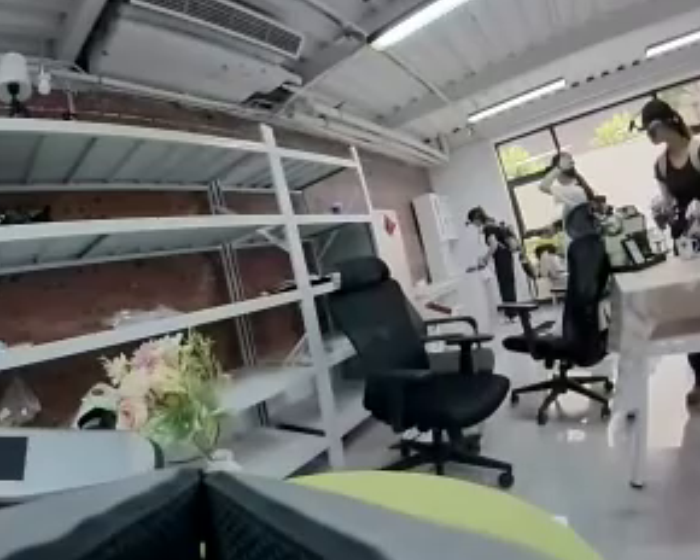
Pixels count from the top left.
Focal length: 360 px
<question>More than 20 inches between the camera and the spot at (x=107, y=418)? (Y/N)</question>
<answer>Y</answer>
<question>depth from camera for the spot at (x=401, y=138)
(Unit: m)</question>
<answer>That's 5.053 meters.</answer>
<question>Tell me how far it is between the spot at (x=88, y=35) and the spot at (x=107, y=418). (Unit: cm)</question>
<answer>I'd say 237.3 centimeters.</answer>
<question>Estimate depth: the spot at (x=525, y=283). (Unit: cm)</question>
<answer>635.6 centimeters.</answer>
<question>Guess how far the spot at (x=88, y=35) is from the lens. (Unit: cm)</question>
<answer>I'd estimate 169.9 centimeters.</answer>
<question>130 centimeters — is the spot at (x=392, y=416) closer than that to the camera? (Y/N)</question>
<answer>N</answer>
